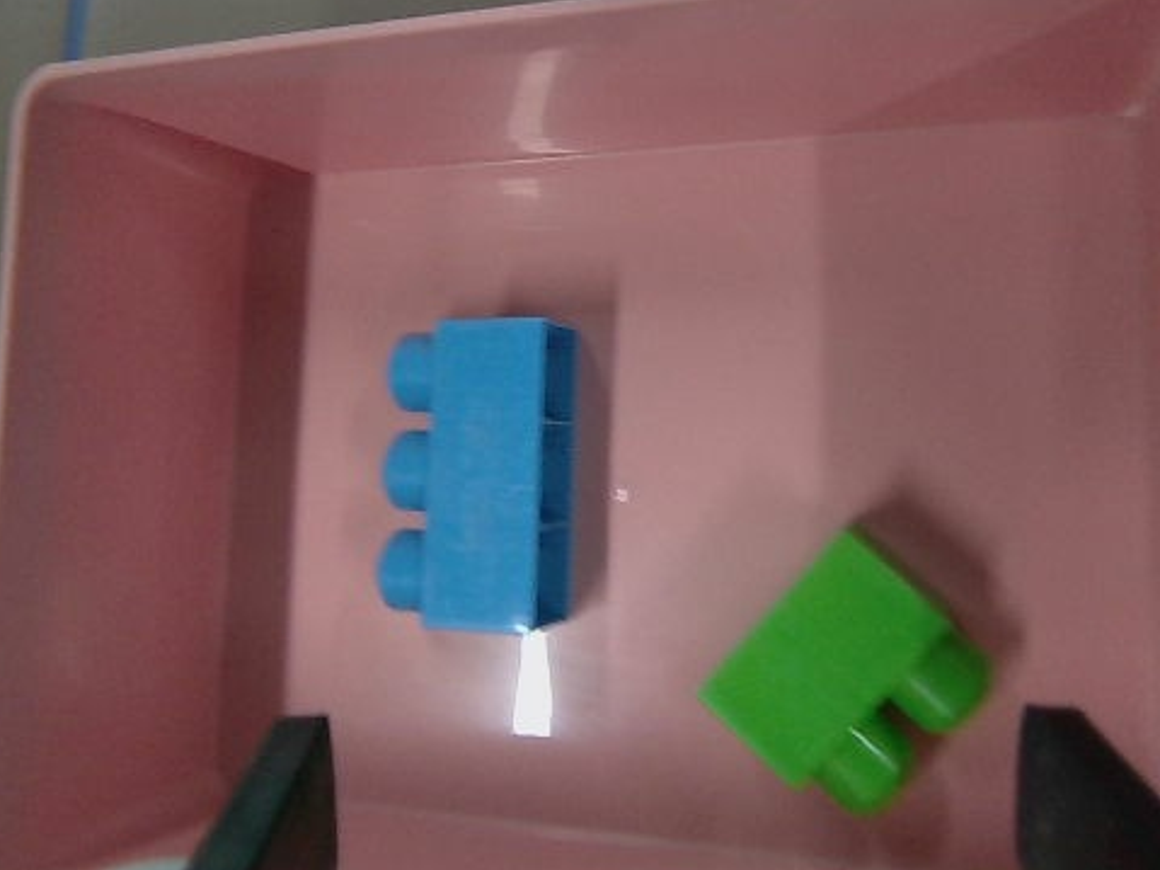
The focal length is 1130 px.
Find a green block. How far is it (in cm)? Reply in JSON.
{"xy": [853, 645], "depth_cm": 30.7}
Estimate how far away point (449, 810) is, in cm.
37.2
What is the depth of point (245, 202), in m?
0.421
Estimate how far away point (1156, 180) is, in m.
0.313
